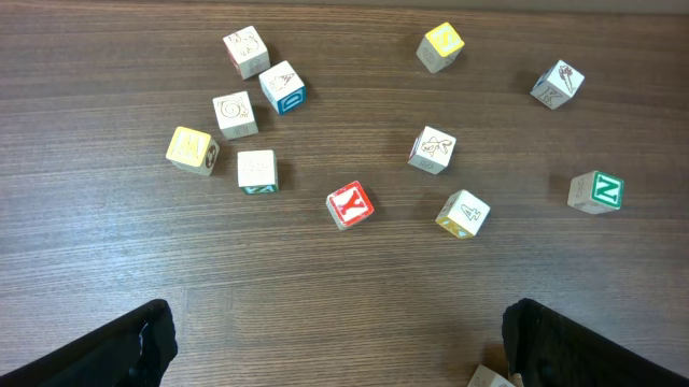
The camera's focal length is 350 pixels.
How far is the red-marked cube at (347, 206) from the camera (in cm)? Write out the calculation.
True size ≈ 3.3 cm
Endpoints: (331, 215), (366, 196)
Apparent size = √((366 − 331)² + (215 − 196)²) = 40 px
Depth = focal length × true size ÷ apparent size = 350 × 3.3 ÷ 40 = 28.9 cm
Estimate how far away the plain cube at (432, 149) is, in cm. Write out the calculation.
True size ≈ 3.8 cm
Endpoints: (424, 170), (440, 131)
Apparent size = √((440 − 424)² + (170 − 131)²) = 42 px
Depth = focal length × true size ÷ apparent size = 350 × 3.8 ÷ 42 = 31.7 cm
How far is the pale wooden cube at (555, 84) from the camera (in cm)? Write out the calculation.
True size ≈ 3.5 cm
Endpoints: (542, 74), (572, 96)
Apparent size = √((572 − 542)² + (96 − 74)²) = 37 px
Depth = focal length × true size ÷ apparent size = 350 × 3.5 ÷ 37 = 33.1 cm
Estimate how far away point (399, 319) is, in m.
0.30
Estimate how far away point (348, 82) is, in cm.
35.0
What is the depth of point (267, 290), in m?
0.30
